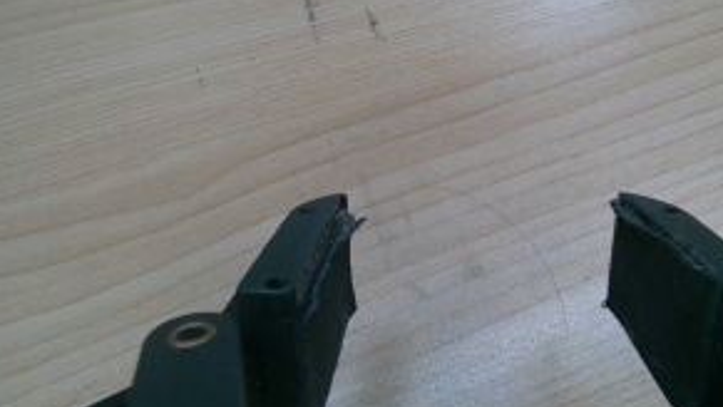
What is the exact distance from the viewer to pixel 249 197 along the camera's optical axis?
0.543ft

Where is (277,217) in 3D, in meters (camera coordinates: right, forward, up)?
(-0.024, 0.161, -0.004)

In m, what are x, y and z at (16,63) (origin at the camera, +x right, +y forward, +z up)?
(-0.123, 0.209, 0.050)

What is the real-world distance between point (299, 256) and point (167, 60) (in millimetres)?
144

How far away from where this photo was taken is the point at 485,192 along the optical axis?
0.510 feet

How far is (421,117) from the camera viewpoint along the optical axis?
0.172 meters

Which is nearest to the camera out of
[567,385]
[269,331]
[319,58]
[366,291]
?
[269,331]

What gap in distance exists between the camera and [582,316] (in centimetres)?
13.3

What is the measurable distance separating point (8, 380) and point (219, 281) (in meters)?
0.056

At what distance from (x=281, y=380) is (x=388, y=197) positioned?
9.0 cm

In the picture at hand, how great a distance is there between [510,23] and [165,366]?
16.7cm

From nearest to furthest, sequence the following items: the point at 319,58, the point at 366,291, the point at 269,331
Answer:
the point at 269,331, the point at 366,291, the point at 319,58

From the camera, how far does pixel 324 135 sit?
0.570ft

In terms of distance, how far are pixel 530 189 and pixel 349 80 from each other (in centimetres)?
7.2

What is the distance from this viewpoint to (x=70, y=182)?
0.582ft

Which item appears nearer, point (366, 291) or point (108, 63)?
point (366, 291)

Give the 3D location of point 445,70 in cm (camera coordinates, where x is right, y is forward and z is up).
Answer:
(2.9, 18.1, 4.5)

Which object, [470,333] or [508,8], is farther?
[508,8]

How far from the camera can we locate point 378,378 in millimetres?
133

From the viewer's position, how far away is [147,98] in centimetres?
19.2

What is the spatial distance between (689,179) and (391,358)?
3.95 inches

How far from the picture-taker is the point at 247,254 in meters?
0.156

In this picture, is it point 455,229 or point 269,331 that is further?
point 455,229
